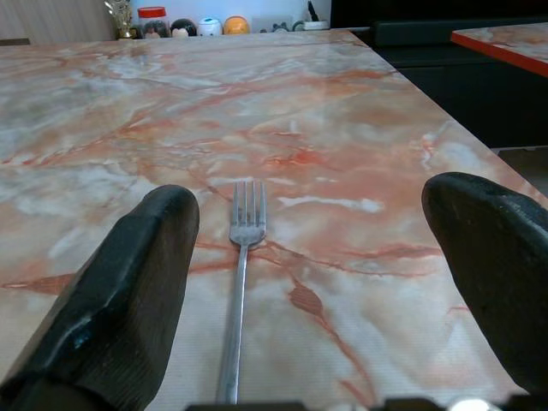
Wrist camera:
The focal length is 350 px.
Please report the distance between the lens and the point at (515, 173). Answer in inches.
Looks like 10.7 inches.

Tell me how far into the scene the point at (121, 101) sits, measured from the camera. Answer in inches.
Around 17.8 inches.

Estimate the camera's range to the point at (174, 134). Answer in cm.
The point at (174, 134) sits about 36.1 centimeters away.

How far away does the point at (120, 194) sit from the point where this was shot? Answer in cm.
It's roughly 27.0 centimeters from the lens.

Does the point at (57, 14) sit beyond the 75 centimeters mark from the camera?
yes

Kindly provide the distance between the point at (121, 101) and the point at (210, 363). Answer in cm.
roughly 40.1 centimeters

